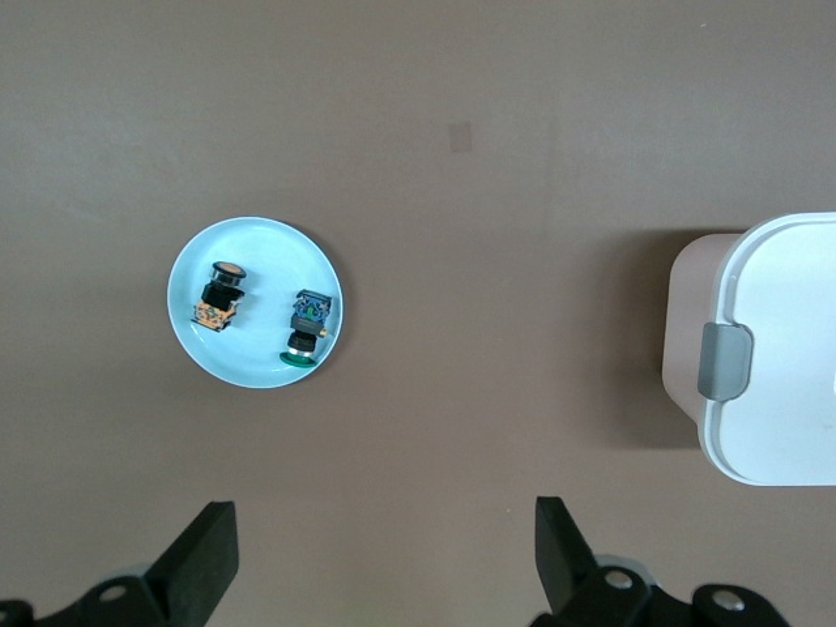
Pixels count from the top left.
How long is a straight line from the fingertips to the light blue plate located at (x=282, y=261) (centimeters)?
42.1 centimeters.
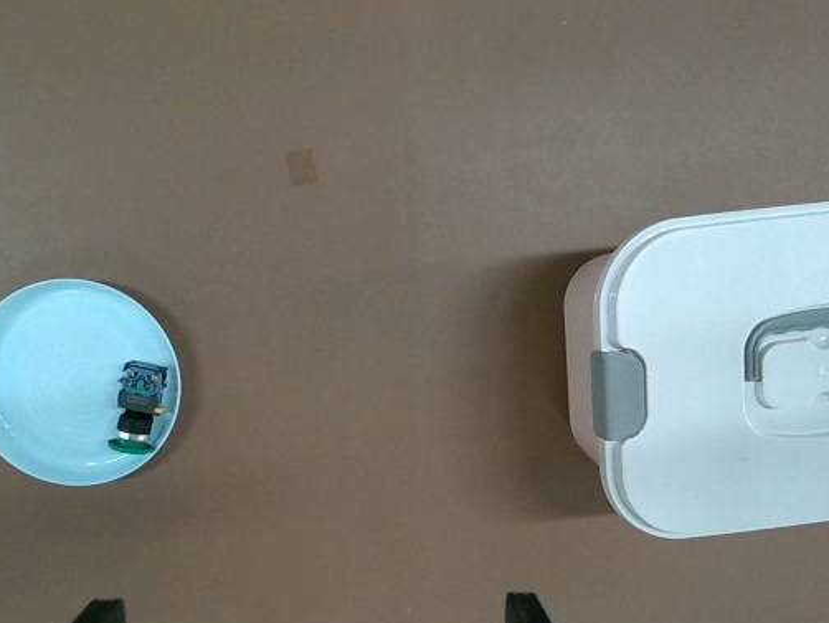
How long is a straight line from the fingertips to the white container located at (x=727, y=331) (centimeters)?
40.8 centimeters.
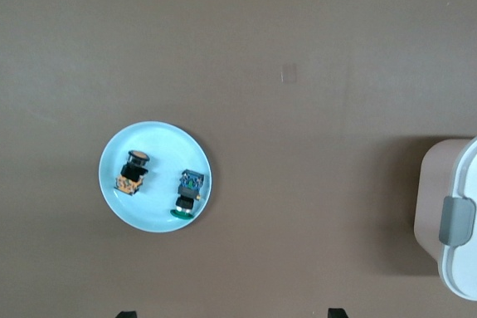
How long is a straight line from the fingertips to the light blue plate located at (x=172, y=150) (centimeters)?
41.5 centimeters.
